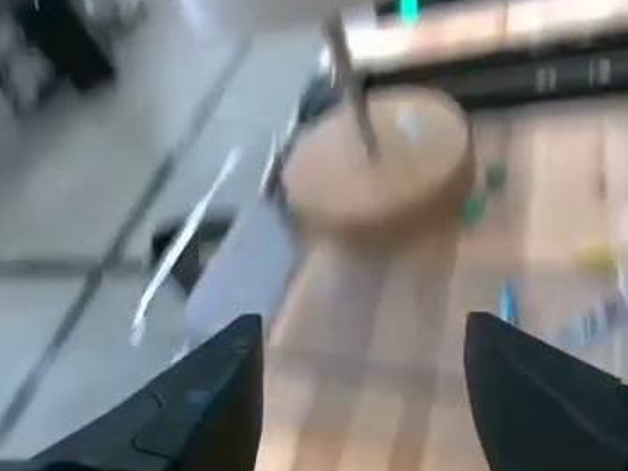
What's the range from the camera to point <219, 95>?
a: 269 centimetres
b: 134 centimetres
a

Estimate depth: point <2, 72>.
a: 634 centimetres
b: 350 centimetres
b

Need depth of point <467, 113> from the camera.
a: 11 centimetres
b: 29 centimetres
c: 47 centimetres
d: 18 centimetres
c

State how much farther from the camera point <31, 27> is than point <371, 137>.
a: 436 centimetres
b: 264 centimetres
b

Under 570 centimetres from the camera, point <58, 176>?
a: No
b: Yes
b

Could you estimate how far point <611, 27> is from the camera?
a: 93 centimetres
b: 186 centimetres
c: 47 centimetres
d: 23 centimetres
c

